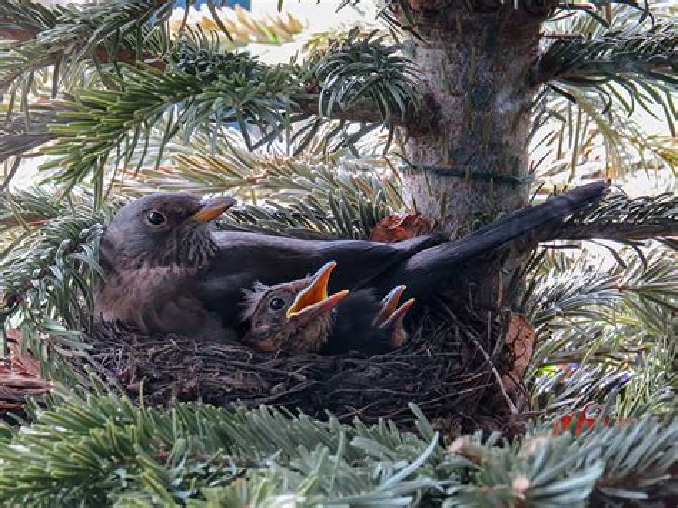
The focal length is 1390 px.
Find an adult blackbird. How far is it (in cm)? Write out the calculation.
Position in the image: (232, 264)
Edge pixels: (99, 285), (605, 191)
Size in pixels = sqrt((605 - 99)^2 + (285 - 191)^2) = 515 px
True size: about 21.5 cm
Distance = focal length * true size / size in pixels = 1390 * 21.5 / 515 = 58.0 cm
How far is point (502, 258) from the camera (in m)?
0.544
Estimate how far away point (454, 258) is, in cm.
53.5
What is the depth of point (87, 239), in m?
0.540
